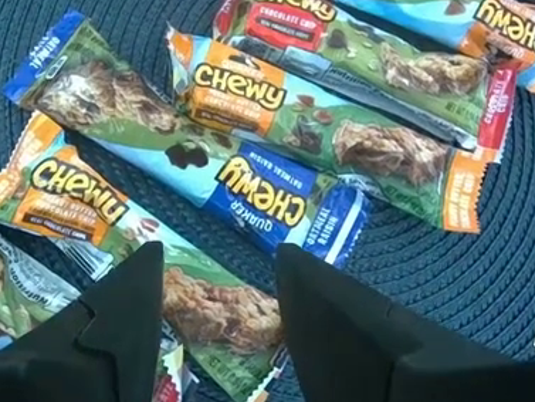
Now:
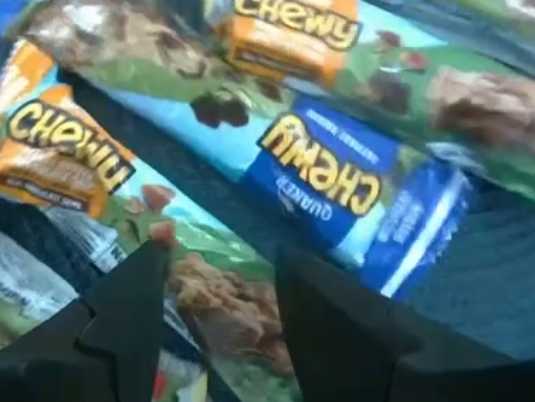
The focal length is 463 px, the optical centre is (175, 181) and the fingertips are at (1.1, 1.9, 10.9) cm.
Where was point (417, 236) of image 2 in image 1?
[335, 239]
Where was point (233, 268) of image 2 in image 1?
[203, 276]
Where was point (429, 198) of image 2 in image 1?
[341, 211]
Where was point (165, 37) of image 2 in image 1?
[145, 104]
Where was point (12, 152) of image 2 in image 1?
[34, 197]
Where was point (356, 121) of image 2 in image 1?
[285, 159]
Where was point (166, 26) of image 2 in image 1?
[145, 96]
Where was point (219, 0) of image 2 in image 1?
[183, 75]
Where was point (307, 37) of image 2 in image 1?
[247, 101]
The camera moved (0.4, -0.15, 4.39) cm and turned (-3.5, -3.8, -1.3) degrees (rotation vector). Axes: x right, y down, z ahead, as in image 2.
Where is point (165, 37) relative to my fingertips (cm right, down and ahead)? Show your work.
Same point in image 1: (145, 104)
Lens distortion: small
Without the rotation = (145, 104) rotated by (3.5, 3.8, 1.3) degrees = (178, 74)
Shift in y = 74 − 37 = 37 px
Pixels from centre = 74 − 181 = -107 px
Depth = (focal length × move down − pixels from centre × move ahead) ÷ shift = (463 × (-0.15) − (-107) × 4.39) ÷ 37 = (-69.45 − (-469.73)) ÷ 37 = 400.28 ÷ 37 = 10.8 cm
Right of the camera = (x − centre x) × depth ÷ focal length = (165 − 175) × 10.8 ÷ 463 = -0.2 cm
Down from the camera = (y − centre y) × depth ÷ focal length = (37 − 181) × 10.8 ÷ 463 = -3.4 cm
From the fingertips = (right, down, depth) − fingertips = (-0.2, -3.4, 10.8) − (1.1, 1.9, 10.9) = (-1.3, -5.3, -0.1) cm
Would closing now pinch that exact spot? no
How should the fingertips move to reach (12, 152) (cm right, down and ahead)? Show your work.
Same point in image 1: (34, 197)
Lens distortion: small
Without the rotation = (34, 197) rotated by (3.5, 3.8, 1.3) degrees = (67, 166)
Shift in x = 67 − 12 = 55 px
Pixels from centre = 67 − 175 = -108 px
Depth = (focal length × move right − pixels from centre × move ahead) ÷ shift = (463 × 0.4 − (-108) × 4.39) ÷ 55 = (185.2 − (-474.12)) ÷ 55 = 659.32 ÷ 55 = 12.0 cm
Right of the camera = (x − centre x) × depth ÷ focal length = (12 − 175) × 12.0 ÷ 463 = -4.2 cm
Down from the camera = (y − centre y) × depth ÷ focal length = (152 − 181) × 12.0 ÷ 463 = -0.8 cm
From the fingertips = (right, down, depth) − fingertips = (-4.2, -0.8, 12.0) − (1.1, 1.9, 10.9) = (-5.3, -2.7, 1.1) cm
Would closing now pinch that exact spot? no
